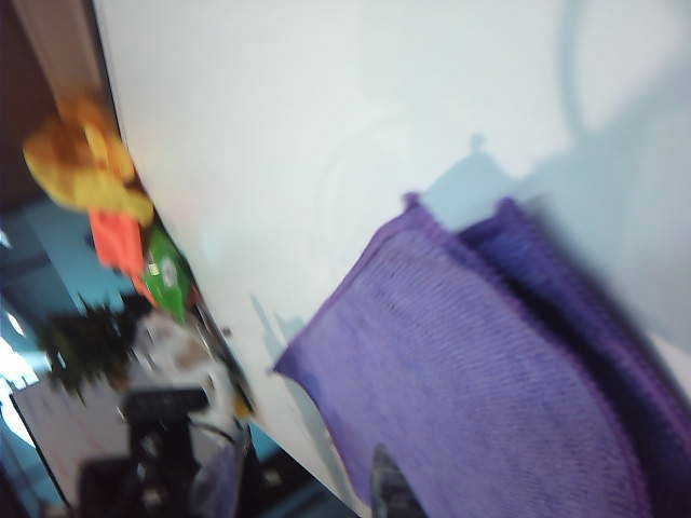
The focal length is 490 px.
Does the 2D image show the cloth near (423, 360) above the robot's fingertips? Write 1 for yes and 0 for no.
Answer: 1
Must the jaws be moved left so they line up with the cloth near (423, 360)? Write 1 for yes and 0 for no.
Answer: 0
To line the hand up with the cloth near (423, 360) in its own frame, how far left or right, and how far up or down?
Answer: 3.7cm right and 6.4cm down
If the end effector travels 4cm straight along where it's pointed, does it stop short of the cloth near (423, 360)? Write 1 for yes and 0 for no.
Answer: 1
